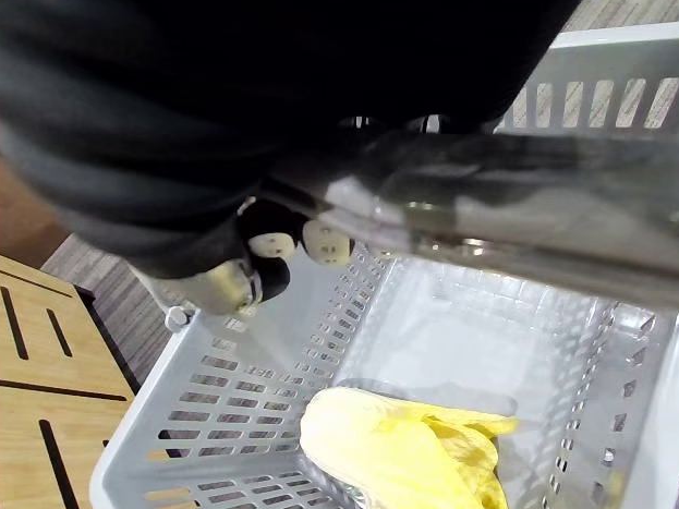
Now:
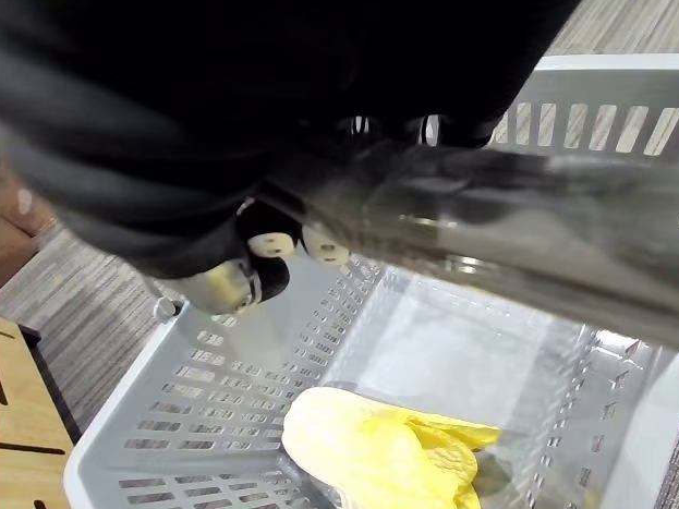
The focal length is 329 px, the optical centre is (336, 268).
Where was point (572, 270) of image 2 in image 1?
on the gripper
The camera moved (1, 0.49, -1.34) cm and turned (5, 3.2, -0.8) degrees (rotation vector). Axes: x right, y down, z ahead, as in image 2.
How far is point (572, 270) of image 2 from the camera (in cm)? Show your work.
Same point in image 1: it moves with the camera, so can't triangulate
Estimated depth ≈ 5.0 cm
